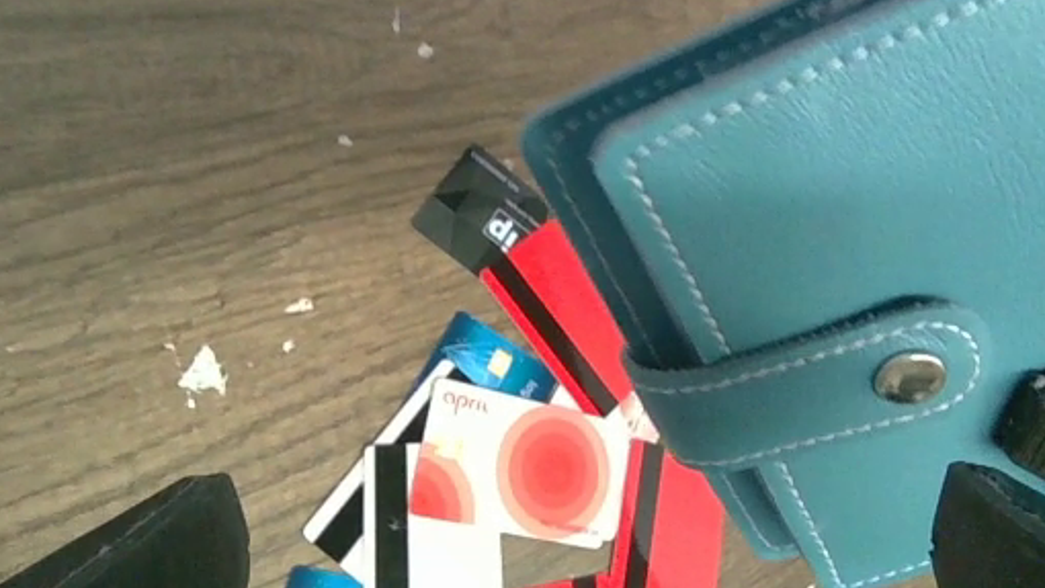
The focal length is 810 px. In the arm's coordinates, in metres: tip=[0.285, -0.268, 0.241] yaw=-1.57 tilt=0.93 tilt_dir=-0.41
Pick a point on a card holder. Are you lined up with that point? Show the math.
Card holder: pixel (912, 189)
Spot straight below the gripper: (284, 545)
Offset right in the image ~ 0.029 m
Offset up in the image ~ 0.037 m
Image right, in the arm's axes = (cos(yaw), sin(yaw)) = (cos(-1.57), sin(-1.57)) = (0.001, -1.000)
Image up, in the arm's axes = (-sin(yaw), cos(yaw)) = (1.000, 0.001)
Move = offset right * image right + offset up * image up = 0.029 * (0.001, -1.000) + 0.037 * (1.000, 0.001) = (0.037, -0.029) m
New position = tip + move = (0.285, -0.268) + (0.037, -0.029) = (0.322, -0.297) m
Distance to move = sqrt(0.037**2 + (-0.029)**2) = 0.047 m
Lined up (within 0.02 m)? 0.047 >= 0.02, so no
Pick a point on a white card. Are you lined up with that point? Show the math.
White card: pixel (521, 466)
Spot straight below the gripper: (284, 545)
Offset right in the image ~ 0.090 m
Offset up in the image ~ 0.031 m
Image right, in the arm's axes = (cos(yaw), sin(yaw)) = (cos(-1.57), sin(-1.57)) = (0.001, -1.000)
Image up, in the arm's axes = (-sin(yaw), cos(yaw)) = (1.000, 0.001)
Move = offset right * image right + offset up * image up = 0.090 * (0.001, -1.000) + 0.031 * (1.000, 0.001) = (0.031, -0.090) m
New position = tip + move = (0.285, -0.268) + (0.031, -0.090) = (0.316, -0.358) m
Distance to move = sqrt(0.031**2 + (-0.090)**2) = 0.095 m
Lined up (within 0.02 m)? 0.095 >= 0.02, so no
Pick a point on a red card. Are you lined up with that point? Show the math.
Red card: pixel (666, 556)
Spot straight below the gripper: (284, 545)
Offset right in the image ~ 0.161 m
Offset up in the image ~ -0.005 m
Image right, in the arm's axes = (cos(yaw), sin(yaw)) = (cos(-1.57), sin(-1.57)) = (0.001, -1.000)
Image up, in the arm's axes = (-sin(yaw), cos(yaw)) = (1.000, 0.001)
Move = offset right * image right + offset up * image up = 0.161 * (0.001, -1.000) + (-0.005) * (1.000, 0.001) = (-0.005, -0.161) m
New position = tip + move = (0.285, -0.268) + (-0.005, -0.161) = (0.280, -0.429) m
Distance to move = sqrt((-0.005)**2 + (-0.161)**2) = 0.161 m
Lined up (within 0.02 m)? 0.161 >= 0.02, so no
